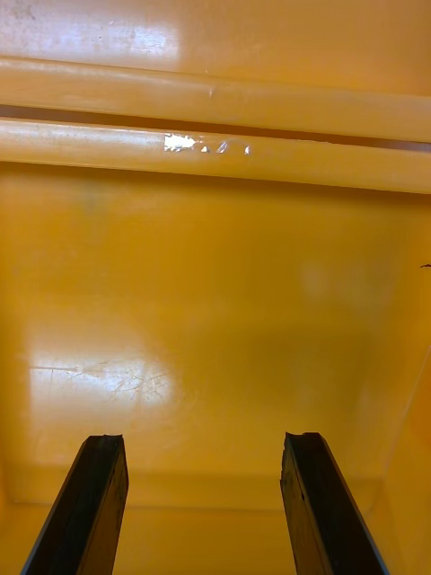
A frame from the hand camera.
- So how far away from us is point (x=318, y=133) in this picture, in inches?
- 5.1 inches
- How much distance separates the camera from point (x=322, y=32), in inches?
- 6.7 inches
- how far away is point (x=322, y=404) from the camera in this shot
Give it in inches.
- 9.9 inches
- What's the front-to-back distance from point (x=250, y=269) to point (x=233, y=433), relative to the camera, in inches?
- 1.8 inches
- Distance from camera to point (x=218, y=28): does it exceed 4 inches?
- yes
- Point (x=198, y=225) — depth, in inches?
- 8.0 inches
- How far from point (x=218, y=28) is point (x=322, y=32), in inches?
- 2.0 inches
